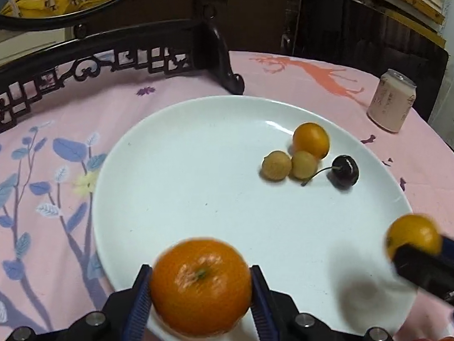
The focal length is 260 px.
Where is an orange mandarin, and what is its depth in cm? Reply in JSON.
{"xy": [201, 286], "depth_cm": 9.5}
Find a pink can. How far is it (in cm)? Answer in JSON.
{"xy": [391, 102], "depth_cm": 27.7}
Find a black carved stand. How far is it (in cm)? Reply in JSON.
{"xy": [91, 66], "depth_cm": 27.5}
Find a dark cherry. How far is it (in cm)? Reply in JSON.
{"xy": [345, 169], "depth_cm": 20.3}
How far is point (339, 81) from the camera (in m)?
0.404
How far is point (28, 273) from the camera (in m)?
0.155
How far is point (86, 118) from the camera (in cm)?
27.3
